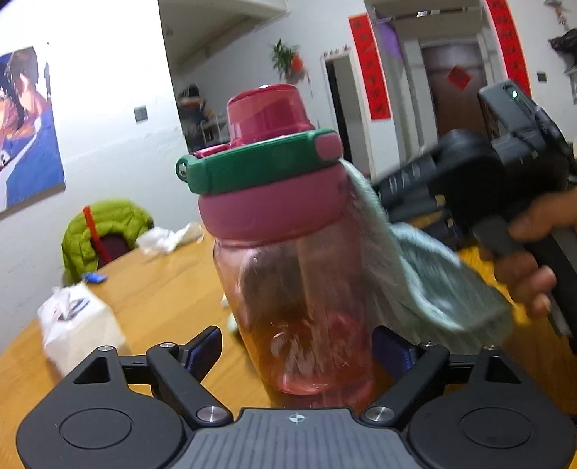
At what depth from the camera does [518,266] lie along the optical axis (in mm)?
142

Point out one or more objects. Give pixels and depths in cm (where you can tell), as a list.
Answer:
- wooden table [151,291]: 50.8 cm
- towel [422,275]
- clear pink bottle [294,291]
- green jacket [101,233]: 145.9 cm
- white tissue pack [78,322]: 25.8 cm

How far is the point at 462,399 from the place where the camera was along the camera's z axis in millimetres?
55

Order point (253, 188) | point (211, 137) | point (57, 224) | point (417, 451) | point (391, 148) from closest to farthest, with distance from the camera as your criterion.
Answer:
point (417, 451), point (253, 188), point (57, 224), point (391, 148), point (211, 137)

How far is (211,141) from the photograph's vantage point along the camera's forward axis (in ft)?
14.50

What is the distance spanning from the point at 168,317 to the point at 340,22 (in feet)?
13.38

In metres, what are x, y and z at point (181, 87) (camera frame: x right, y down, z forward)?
(-1.939, -2.711, 4.549)

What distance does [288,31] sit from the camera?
135.52 inches

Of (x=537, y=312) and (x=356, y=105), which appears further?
(x=356, y=105)

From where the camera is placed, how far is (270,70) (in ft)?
12.43

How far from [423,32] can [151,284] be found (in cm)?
504.3

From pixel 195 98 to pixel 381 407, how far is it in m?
5.28

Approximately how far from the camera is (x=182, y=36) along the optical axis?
144.62 inches

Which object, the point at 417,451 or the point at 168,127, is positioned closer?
the point at 417,451

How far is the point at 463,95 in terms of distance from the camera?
361.9 centimetres

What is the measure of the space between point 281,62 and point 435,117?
2530 mm

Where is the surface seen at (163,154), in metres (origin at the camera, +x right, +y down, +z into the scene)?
(-0.957, -0.629, 2.031)

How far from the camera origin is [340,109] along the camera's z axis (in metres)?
3.58
